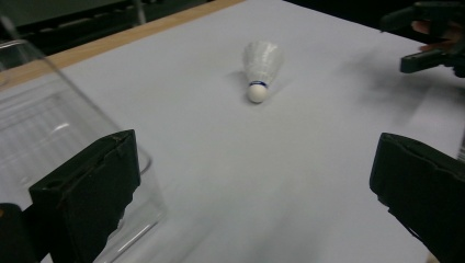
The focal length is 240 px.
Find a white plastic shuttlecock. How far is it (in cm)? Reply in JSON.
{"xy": [263, 56], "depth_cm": 32.4}
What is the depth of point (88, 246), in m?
0.06
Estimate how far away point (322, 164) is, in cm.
26.1
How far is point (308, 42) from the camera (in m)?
0.46
